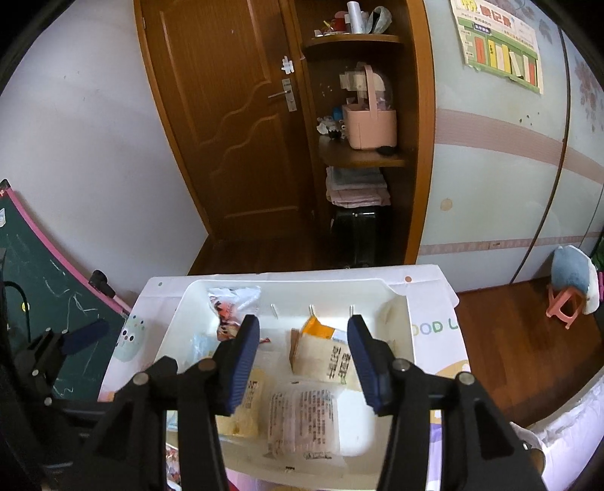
The camera is separated from the orange-and-beige cracker packet at (x=325, y=359) by 28.0 cm.
The estimated depth of the pink basket at (x=372, y=125) from the camera is 67.2 cm.
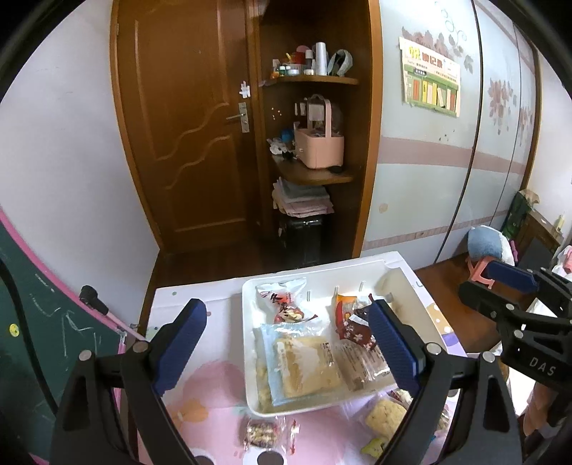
The camera is separated from the surface at (x=113, y=234) by 93.3 cm.
The estimated depth of the white tray at (x=250, y=401) from the camera is 23.3 cm.
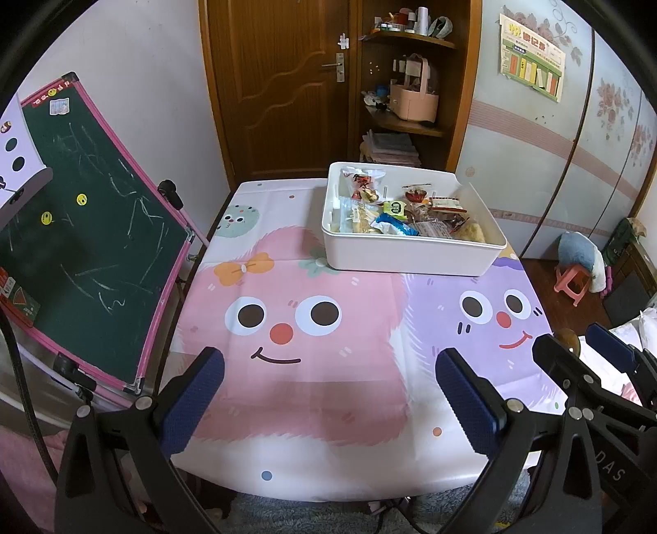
The camera is separated from the white plastic bin at (x=411, y=255) by 37.8 cm.
The estimated depth of the cartoon cloth at (x=312, y=394) from the camera is 29.6 cm.
